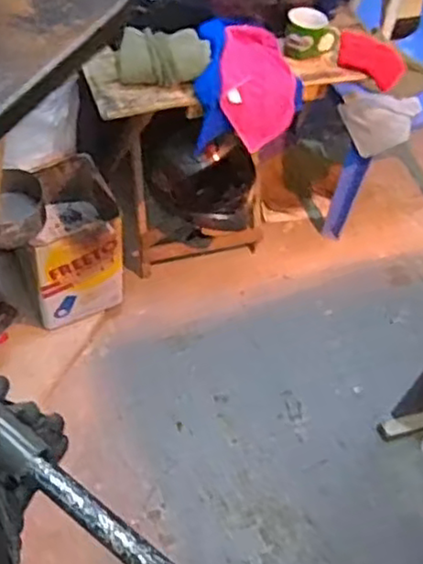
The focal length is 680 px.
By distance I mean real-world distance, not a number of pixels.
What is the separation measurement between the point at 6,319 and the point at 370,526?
0.96 metres

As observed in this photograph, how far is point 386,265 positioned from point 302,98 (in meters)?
0.69

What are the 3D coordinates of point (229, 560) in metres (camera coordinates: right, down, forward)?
(0.033, 0.608, 1.532)

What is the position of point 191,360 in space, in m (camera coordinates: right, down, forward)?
(-0.056, 0.202, 1.786)

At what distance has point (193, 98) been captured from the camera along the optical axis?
1.39 metres

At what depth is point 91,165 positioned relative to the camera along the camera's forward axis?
165.6 cm

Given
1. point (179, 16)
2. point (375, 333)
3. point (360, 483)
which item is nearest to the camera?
point (179, 16)

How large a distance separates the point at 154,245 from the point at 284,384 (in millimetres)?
511

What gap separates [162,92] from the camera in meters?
1.33

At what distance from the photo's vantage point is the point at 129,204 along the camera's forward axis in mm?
1867

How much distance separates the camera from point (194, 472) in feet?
5.38

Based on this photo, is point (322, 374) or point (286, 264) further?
point (286, 264)

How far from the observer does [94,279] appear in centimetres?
163.4

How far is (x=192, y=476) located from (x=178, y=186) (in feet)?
2.42

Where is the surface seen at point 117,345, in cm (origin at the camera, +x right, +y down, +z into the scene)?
(-24.6, 16.4, 174.7)

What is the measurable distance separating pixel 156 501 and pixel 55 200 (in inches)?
30.54

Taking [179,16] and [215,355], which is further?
[215,355]

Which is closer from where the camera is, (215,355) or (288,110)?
(288,110)

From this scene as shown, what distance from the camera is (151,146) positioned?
5.794 feet

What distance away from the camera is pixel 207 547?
1545 mm

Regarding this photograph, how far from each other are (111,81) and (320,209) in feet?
3.19

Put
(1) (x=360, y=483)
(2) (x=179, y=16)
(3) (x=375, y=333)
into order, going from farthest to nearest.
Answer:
(3) (x=375, y=333) → (1) (x=360, y=483) → (2) (x=179, y=16)

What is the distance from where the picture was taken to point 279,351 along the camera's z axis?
1840mm
